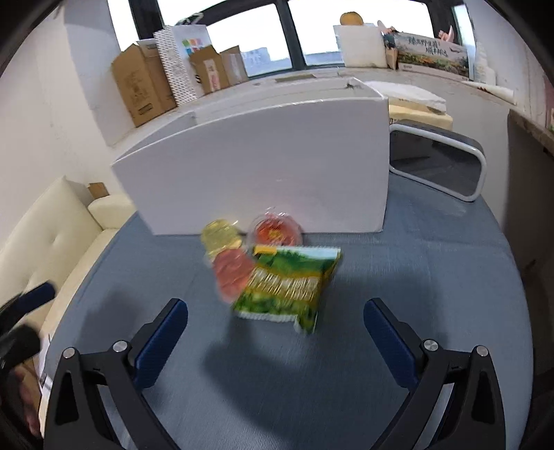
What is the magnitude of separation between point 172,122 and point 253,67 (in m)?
0.828

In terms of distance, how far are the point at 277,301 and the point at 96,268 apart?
0.310 metres

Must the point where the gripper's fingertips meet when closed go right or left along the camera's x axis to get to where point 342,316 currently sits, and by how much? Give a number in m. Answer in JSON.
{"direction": "right", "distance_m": 0.047}

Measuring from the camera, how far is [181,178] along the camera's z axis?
0.589 feet

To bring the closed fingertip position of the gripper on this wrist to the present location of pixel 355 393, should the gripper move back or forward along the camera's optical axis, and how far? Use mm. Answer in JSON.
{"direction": "back", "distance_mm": 32}

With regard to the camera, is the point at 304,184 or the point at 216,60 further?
the point at 216,60

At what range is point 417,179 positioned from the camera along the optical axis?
8.43 inches

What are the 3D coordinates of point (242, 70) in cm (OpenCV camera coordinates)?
(-13.8, -77.5, 74.0)

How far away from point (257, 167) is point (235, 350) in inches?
5.40

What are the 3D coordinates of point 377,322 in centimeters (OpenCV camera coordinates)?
(5.1, 4.1, 9.0)

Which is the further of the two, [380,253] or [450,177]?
[450,177]

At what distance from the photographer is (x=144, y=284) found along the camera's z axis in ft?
0.667

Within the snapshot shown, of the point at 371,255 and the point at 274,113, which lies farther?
the point at 371,255

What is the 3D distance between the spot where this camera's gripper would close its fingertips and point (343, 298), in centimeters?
5.3

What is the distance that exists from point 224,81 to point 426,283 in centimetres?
90.2

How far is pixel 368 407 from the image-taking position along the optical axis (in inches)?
3.47

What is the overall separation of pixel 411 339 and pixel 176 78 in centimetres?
99.8

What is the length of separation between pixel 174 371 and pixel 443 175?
1.142ft

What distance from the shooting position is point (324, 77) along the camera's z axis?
0.343 metres

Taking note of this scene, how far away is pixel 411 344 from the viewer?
0.064 meters

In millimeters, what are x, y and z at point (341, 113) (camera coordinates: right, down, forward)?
(43, -79, 113)

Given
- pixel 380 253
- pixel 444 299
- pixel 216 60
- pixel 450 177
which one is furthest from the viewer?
pixel 216 60

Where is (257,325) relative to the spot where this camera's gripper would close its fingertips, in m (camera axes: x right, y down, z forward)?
(-0.013, 0.027, 0.018)

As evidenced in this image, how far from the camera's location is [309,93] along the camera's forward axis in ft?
0.856

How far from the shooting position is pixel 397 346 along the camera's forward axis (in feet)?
0.226

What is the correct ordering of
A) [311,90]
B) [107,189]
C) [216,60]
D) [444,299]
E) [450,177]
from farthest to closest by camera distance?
[107,189], [216,60], [311,90], [450,177], [444,299]

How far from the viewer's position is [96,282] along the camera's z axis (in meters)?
0.228
